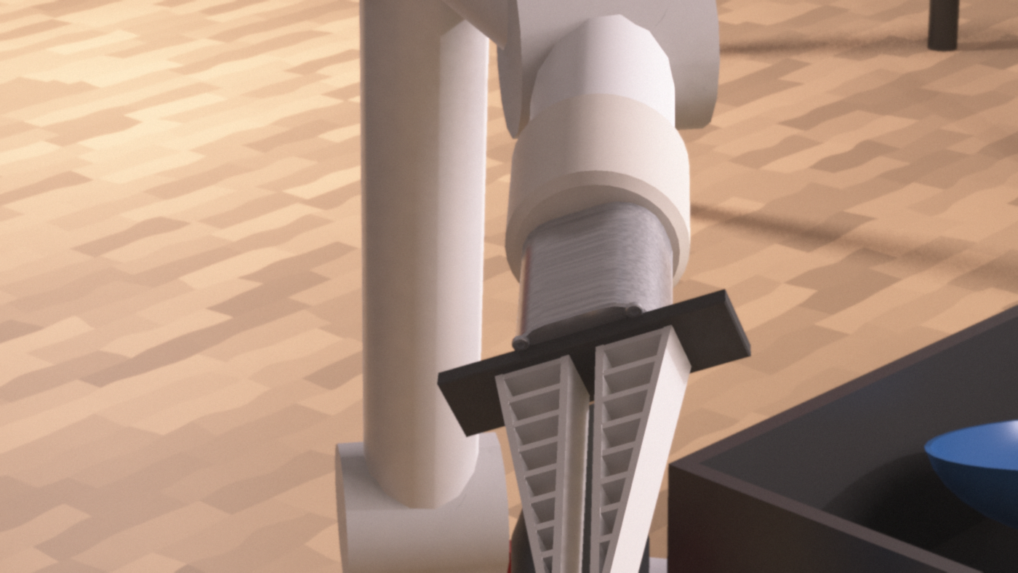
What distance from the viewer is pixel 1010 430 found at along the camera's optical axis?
1315mm

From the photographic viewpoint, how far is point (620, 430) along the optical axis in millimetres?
661

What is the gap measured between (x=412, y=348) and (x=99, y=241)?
95.1cm

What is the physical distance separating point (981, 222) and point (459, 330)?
999 mm

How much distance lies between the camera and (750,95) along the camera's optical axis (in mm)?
2193

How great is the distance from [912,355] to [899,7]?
122.0 cm

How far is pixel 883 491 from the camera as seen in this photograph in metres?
1.310

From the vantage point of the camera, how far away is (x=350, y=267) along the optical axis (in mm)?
1795

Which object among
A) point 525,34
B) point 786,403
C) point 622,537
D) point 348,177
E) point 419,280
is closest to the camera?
point 622,537

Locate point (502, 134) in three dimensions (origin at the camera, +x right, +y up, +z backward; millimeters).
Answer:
(-6, 127, -2092)

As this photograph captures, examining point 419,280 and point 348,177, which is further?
point 348,177

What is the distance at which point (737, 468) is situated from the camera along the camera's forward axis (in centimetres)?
121.2

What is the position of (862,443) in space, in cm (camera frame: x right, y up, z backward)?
(18.2, -8.1, -128.4)

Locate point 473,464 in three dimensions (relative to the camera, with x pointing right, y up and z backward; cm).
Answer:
(-1.4, -7.1, -99.5)

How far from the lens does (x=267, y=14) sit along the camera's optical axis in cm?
248.2

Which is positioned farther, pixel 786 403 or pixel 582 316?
pixel 786 403

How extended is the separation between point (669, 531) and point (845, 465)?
126 mm

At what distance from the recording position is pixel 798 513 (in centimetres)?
113.7

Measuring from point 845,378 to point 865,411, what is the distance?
0.314 meters

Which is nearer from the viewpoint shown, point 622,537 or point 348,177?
point 622,537

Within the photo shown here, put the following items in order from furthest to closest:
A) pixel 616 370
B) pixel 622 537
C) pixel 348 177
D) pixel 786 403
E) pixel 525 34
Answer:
1. pixel 348 177
2. pixel 786 403
3. pixel 525 34
4. pixel 616 370
5. pixel 622 537

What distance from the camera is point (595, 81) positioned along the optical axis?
77.1cm

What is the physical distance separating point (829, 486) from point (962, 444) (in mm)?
78
